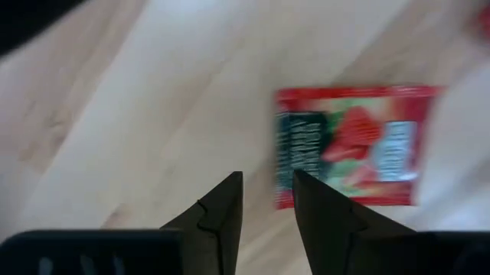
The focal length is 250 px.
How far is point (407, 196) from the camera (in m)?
0.142
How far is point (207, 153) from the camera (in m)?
0.137
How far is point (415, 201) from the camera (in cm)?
14.4
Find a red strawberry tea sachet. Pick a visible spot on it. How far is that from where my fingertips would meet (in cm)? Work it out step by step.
Where the fingertips would meet: pixel (269, 183), depth: about 11.0 cm
Red strawberry tea sachet: pixel (351, 129), depth: about 12.8 cm
Forward = object depth - fingertip depth = 12.8 - 11.0 = 1.8 cm
Right of the fingertips: about 4.4 cm
Down from the fingertips: about -2.5 cm
Straight-line distance = sqrt(forward^2 + right^2 + down^2) = sqrt(1.8^2 + 4.4^2 + (-2.5)^2) = 5.4 cm
